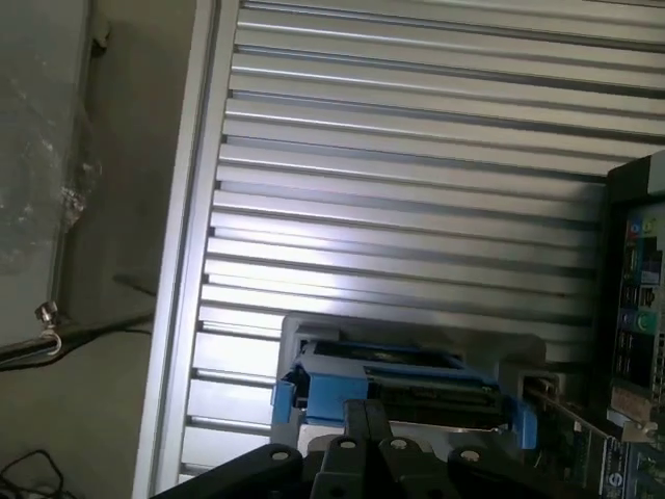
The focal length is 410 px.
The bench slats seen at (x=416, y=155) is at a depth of 0.343m.
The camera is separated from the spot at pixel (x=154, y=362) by 0.341m.
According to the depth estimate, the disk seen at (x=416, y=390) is 0.185m from the camera.
